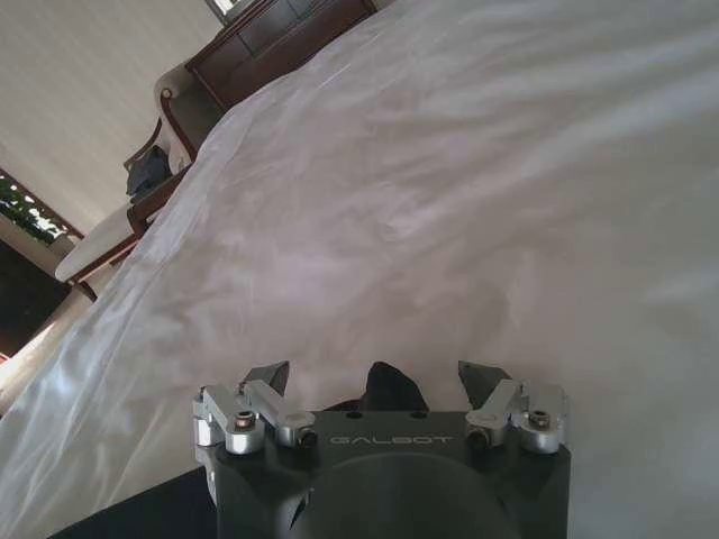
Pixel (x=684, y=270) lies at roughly 17.9 centimetres from the camera.
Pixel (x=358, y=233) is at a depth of 37.3 centimetres.
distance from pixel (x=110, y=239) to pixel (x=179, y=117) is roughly 110.9 centimetres
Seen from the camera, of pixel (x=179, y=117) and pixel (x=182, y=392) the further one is pixel (x=179, y=117).
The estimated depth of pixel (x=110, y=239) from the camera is 318.4 centimetres.
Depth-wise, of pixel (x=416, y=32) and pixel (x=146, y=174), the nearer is pixel (x=416, y=32).
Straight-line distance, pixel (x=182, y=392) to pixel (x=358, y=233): 19.7 centimetres.
